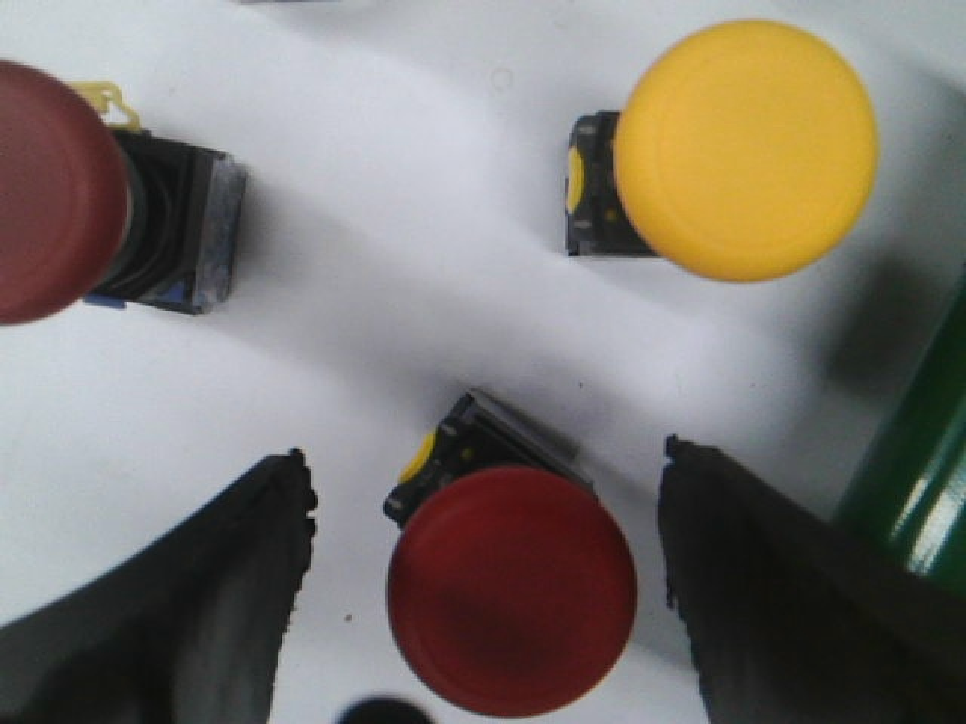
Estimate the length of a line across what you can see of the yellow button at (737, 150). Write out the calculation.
True span: about 3.8 cm
Edges: (615, 150), (876, 150)
Span in the image = 876 - 615 = 261 px
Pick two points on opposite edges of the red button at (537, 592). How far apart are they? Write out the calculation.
True span: about 3.8 cm
Edges: (388, 592), (636, 592)
Span in the image = 636 - 388 = 248 px
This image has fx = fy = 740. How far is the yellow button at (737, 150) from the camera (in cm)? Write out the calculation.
Distance = focal length * true span / span in the image = 740 * 3.8 / 261 = 10.8 cm
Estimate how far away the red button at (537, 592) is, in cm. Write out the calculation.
Distance = focal length * true span / span in the image = 740 * 3.8 / 248 = 11.3 cm
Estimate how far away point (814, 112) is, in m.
0.108
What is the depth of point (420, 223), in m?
0.182
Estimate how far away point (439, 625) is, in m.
0.111
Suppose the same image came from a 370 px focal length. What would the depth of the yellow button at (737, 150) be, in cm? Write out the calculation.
Distance = focal length * true span / span in the image = 370 * 3.8 / 261 = 5.4 cm
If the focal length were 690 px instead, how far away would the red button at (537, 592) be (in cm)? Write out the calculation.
Distance = focal length * true span / span in the image = 690 * 3.8 / 248 = 10.6 cm
